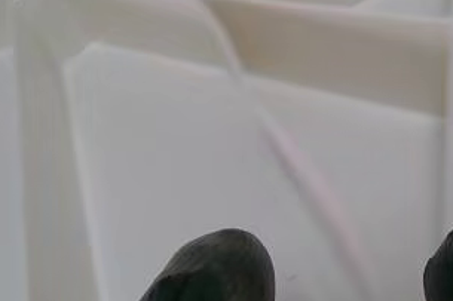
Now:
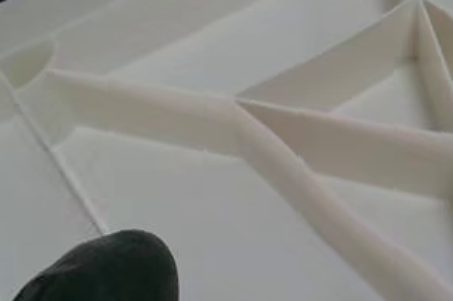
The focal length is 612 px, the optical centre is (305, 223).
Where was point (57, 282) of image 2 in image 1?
on the gripper
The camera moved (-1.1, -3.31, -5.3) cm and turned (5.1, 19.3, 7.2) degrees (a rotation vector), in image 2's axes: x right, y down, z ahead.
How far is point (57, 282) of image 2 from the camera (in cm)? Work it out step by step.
Same point in image 1: it moves with the camera, so can't triangulate
Depth by eye ≈ 7.6 cm
